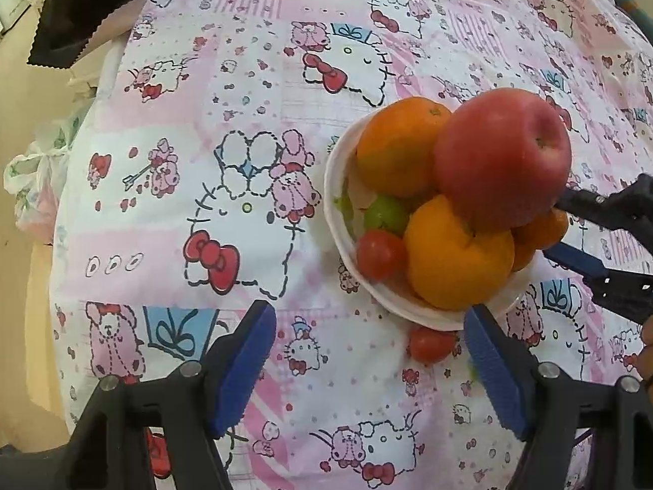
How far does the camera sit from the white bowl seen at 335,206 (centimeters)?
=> About 21.5 centimeters
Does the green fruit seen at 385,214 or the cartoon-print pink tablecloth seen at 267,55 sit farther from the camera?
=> The cartoon-print pink tablecloth
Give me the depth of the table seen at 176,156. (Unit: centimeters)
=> About 20.8 centimeters
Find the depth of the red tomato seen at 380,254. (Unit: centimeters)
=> About 19.2 centimeters
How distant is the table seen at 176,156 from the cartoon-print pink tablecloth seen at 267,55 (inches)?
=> About 5.4 inches
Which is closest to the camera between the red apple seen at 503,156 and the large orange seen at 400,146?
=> The red apple
